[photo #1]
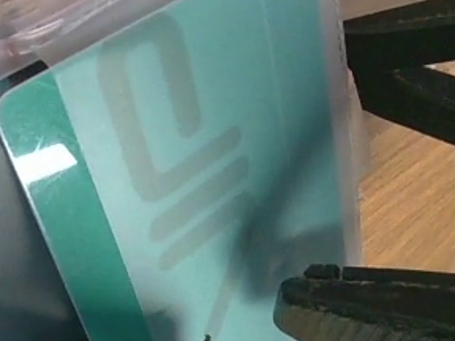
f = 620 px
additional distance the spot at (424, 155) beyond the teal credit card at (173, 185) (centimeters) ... 10.1
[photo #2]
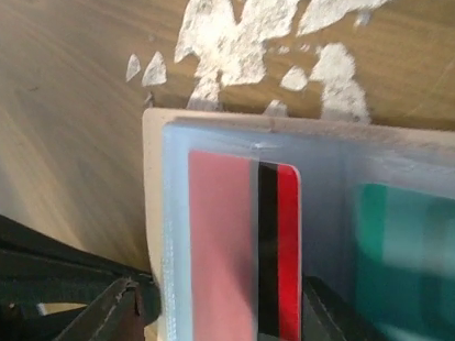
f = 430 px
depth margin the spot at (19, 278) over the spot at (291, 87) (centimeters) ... 2.8
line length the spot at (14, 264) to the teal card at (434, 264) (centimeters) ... 12.5
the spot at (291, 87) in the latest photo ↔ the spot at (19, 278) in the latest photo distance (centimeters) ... 10.4
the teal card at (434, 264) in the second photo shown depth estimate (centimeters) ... 7.9
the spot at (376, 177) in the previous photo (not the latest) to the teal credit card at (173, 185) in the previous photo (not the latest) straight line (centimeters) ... 9.3
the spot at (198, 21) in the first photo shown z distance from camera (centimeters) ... 8.3
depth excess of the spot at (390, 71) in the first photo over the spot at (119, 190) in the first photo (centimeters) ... 4.9
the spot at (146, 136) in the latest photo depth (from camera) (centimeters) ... 16.3
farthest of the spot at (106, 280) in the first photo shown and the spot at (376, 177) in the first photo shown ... spot at (376, 177) in the first photo shown
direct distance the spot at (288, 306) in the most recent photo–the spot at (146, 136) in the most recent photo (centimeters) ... 8.8
